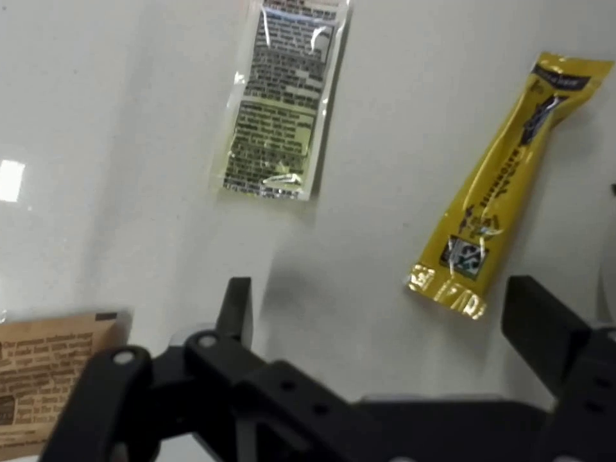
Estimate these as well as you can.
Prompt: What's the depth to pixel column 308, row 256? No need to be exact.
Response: Somewhere near 17 cm.

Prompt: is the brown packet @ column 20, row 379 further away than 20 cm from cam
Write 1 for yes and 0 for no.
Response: 0

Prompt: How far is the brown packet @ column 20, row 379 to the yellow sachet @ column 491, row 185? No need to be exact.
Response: The distance is about 18 cm.

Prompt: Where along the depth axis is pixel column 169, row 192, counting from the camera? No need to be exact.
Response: Looks like 17 cm.

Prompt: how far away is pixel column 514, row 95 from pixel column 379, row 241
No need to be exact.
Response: Around 8 cm, point to point.

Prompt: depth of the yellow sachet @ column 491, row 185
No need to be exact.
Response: Close to 17 cm.

